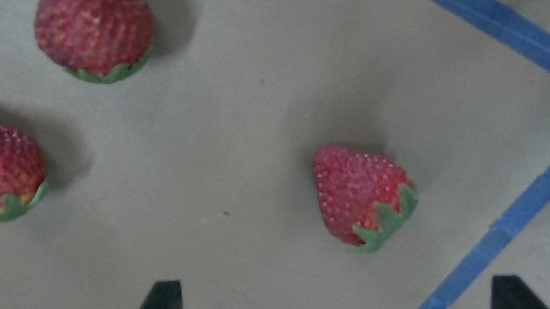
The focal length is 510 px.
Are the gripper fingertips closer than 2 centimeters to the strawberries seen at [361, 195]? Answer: no
